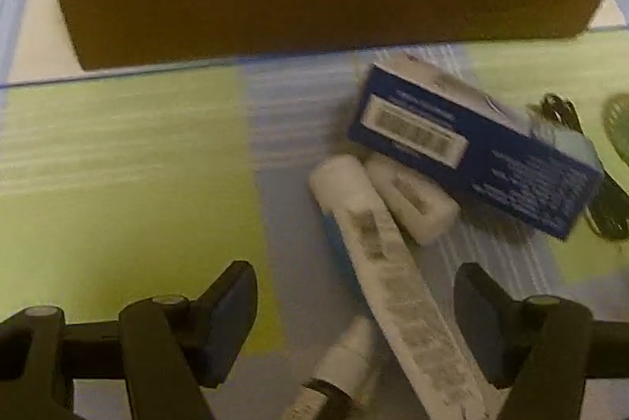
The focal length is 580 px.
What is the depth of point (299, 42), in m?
0.348
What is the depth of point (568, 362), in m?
0.077
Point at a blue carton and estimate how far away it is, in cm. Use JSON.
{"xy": [537, 171], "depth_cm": 25.8}
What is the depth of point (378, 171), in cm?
29.0
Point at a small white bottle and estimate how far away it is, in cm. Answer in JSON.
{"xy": [416, 199], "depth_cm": 28.1}
